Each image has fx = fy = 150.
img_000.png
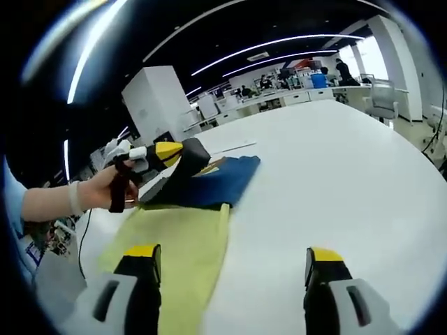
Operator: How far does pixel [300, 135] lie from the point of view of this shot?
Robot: That's 369 mm.
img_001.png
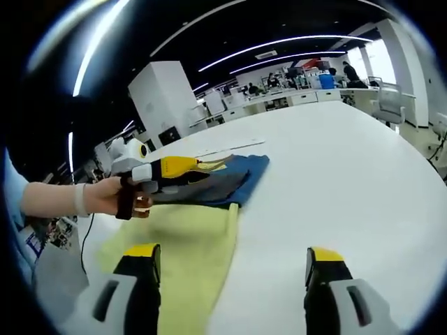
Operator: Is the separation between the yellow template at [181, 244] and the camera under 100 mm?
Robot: no
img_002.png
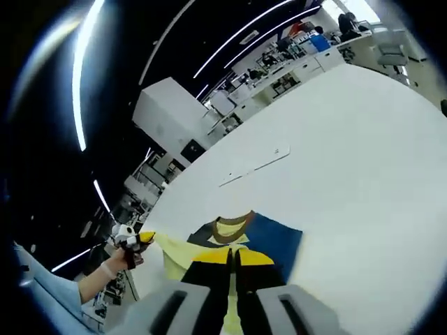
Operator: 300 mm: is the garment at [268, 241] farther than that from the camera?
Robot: no
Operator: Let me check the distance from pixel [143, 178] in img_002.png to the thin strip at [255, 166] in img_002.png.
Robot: I get 6212 mm.
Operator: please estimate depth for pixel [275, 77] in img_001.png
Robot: Roughly 4351 mm.
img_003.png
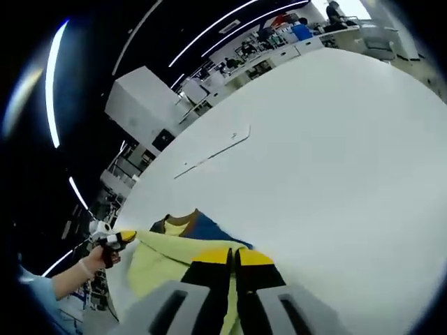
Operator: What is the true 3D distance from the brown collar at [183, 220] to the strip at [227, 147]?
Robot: About 181 mm.
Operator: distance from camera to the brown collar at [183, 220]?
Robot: Maybe 253 mm.
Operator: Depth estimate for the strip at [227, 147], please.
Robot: Approximately 325 mm.
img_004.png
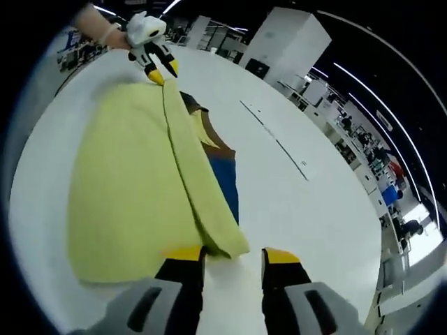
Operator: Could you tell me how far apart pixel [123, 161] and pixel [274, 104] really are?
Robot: Roughly 595 mm in a straight line.
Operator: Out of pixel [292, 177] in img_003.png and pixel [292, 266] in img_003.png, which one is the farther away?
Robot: Pixel [292, 177] in img_003.png, by depth.
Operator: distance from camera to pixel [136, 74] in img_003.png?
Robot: Maybe 1983 mm.
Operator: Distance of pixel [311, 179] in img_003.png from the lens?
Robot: Close to 142 mm.
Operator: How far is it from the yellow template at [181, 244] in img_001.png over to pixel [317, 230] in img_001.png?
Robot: That's roughly 184 mm.
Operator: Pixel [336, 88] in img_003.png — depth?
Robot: Roughly 191 mm.
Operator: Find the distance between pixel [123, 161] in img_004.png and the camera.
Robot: Depth: 128 mm.
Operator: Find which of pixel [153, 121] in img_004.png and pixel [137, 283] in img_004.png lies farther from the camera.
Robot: Pixel [153, 121] in img_004.png, by depth.
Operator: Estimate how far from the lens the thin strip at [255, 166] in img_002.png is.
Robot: I'd estimate 437 mm.
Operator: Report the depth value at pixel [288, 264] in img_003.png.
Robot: Pixel [288, 264] in img_003.png sits about 106 mm away.
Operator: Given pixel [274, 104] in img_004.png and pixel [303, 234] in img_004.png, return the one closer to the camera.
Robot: Pixel [303, 234] in img_004.png, it seems.
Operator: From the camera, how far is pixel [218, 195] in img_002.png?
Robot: Roughly 493 mm.
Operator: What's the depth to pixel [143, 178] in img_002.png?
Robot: Looks like 5386 mm.
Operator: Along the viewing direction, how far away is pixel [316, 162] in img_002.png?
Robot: Its depth is about 258 mm.
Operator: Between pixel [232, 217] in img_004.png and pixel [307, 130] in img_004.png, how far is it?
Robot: My estimate is 572 mm.
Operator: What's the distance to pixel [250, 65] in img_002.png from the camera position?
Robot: The depth is 4589 mm.
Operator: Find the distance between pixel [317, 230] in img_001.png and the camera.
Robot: Roughly 141 mm from the viewpoint.
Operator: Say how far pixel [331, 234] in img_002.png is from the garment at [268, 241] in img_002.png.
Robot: ~101 mm
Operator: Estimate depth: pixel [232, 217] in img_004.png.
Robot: Around 141 mm.
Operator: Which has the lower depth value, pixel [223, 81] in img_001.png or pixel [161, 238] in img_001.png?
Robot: Going with pixel [161, 238] in img_001.png.
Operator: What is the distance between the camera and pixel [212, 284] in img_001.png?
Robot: Roughly 128 mm.
